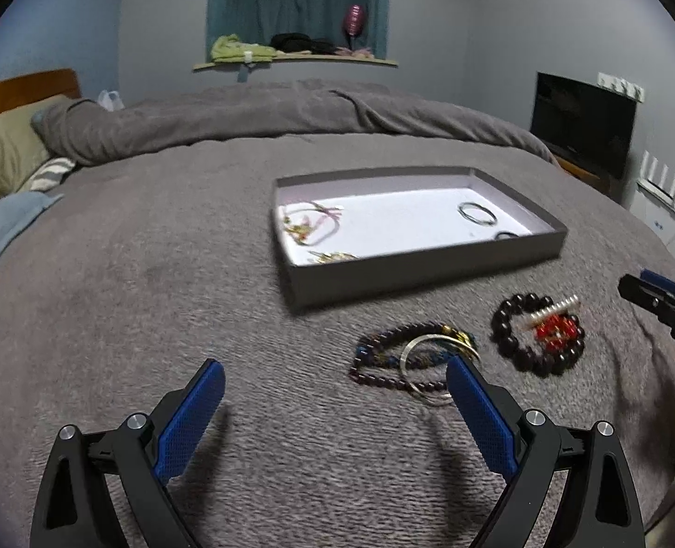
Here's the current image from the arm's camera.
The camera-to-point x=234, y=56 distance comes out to 1.560m.
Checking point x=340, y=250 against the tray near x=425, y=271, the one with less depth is the tray near x=425, y=271.
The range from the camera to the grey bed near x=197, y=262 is 0.240m.
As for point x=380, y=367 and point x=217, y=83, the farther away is point x=217, y=83.
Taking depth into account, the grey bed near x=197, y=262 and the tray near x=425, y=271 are 0.196m apart.
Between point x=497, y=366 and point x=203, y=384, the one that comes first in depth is point x=203, y=384.
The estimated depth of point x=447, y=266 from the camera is 0.206m.
